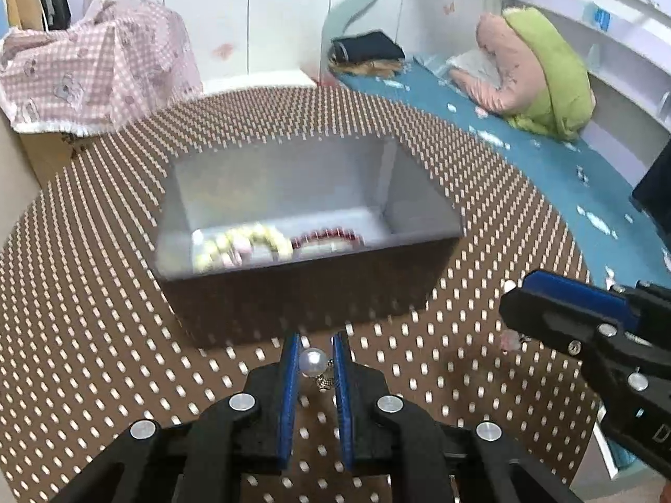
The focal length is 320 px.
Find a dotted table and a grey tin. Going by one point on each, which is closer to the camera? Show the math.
Dotted table: pixel (71, 329), depth ≈ 17.1 cm
Grey tin: pixel (317, 271), depth ≈ 14.1 cm
Compare the depths: 14.1 < 17.1
Answer: grey tin
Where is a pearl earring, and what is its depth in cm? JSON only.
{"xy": [310, 361], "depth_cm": 12.3}
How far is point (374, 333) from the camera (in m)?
0.184
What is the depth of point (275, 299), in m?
0.150
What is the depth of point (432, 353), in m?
0.176
